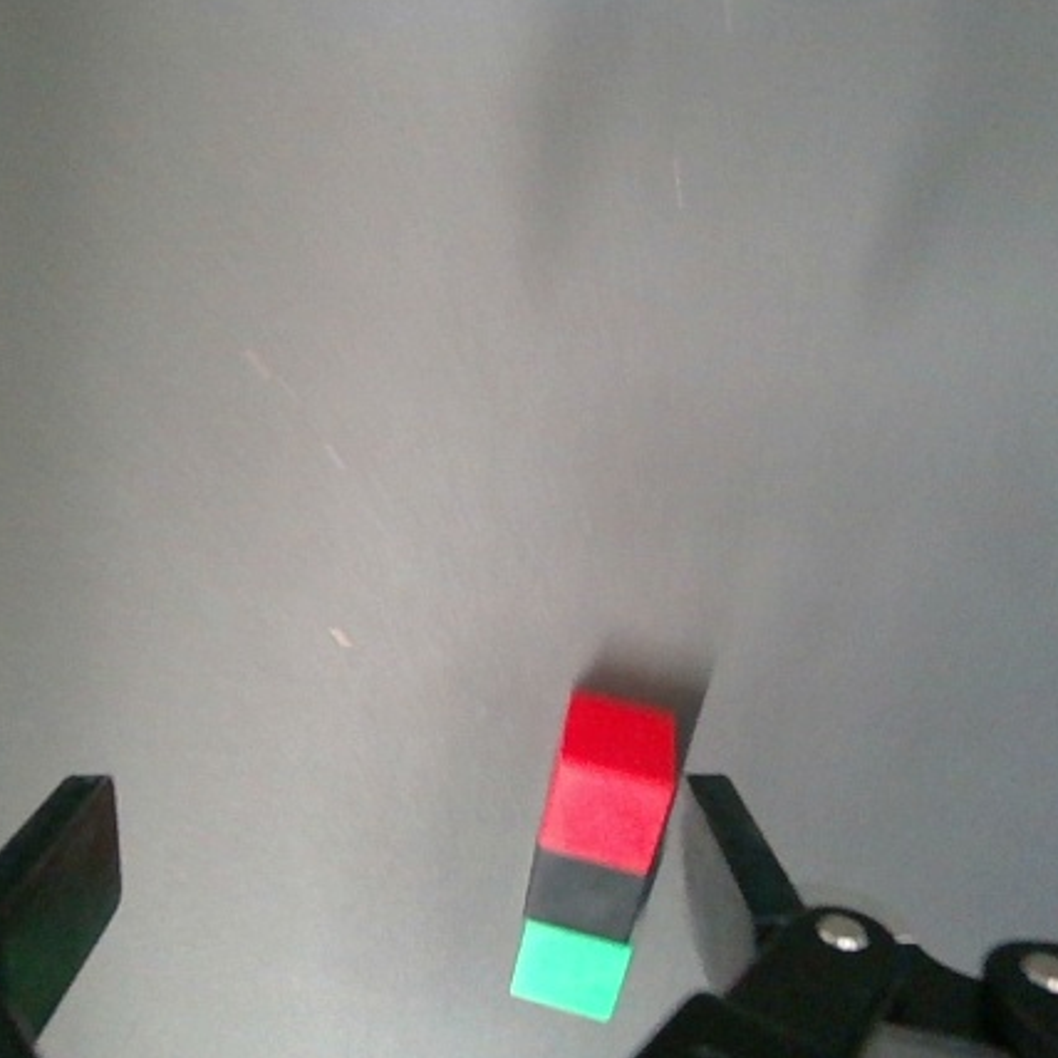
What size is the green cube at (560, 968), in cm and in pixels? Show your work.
Physical span ≈ 3.3 cm
Edge pixels: (518, 957), (621, 985)
Span in the image = √((621 - 518)² + (985 - 957)²) = 107 px
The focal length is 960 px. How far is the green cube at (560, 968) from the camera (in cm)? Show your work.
Distance = focal length × physical span / span in the image = 960 × 3.3 / 107 = 29.6 cm
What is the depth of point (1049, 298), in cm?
24.3
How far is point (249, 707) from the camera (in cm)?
33.5
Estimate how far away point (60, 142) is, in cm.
27.7
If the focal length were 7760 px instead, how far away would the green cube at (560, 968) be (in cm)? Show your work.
Distance = focal length × physical span / span in the image = 7760 × 3.3 / 107 = 239.3 cm
